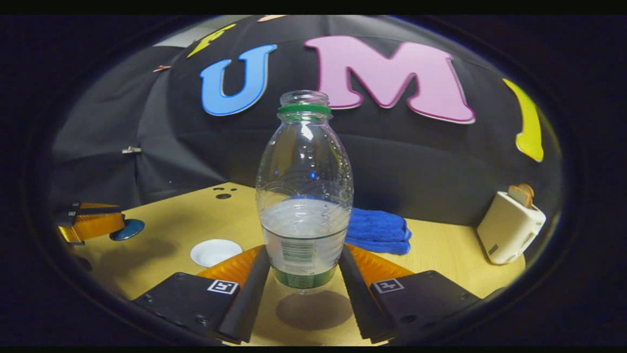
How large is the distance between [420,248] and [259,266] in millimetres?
327

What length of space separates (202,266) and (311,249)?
0.729ft

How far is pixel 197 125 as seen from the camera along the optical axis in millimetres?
446

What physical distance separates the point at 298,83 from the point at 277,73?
0.260 ft

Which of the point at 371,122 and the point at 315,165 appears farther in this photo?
the point at 371,122

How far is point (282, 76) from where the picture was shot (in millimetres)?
355

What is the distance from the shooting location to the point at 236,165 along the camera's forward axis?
0.570 meters

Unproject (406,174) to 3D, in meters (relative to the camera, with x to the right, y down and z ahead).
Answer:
(0.238, -0.012, 0.368)

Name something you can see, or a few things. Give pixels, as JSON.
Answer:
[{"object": "water bottle", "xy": [304, 203]}, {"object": "dark disc", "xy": [313, 310]}, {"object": "white toaster", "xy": [509, 224]}, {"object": "lid", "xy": [127, 229]}]

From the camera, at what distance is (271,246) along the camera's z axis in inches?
4.05

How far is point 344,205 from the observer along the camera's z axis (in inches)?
3.94

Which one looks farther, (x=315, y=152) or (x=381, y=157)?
(x=381, y=157)

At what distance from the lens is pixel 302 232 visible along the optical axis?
0.301ft

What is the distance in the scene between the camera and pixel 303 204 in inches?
3.56

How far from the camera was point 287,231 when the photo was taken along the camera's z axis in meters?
0.093

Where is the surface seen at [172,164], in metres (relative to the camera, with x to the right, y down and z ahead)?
(-0.564, -0.081, 0.462)

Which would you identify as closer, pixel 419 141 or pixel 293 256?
pixel 293 256

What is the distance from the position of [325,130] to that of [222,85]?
1.849 ft
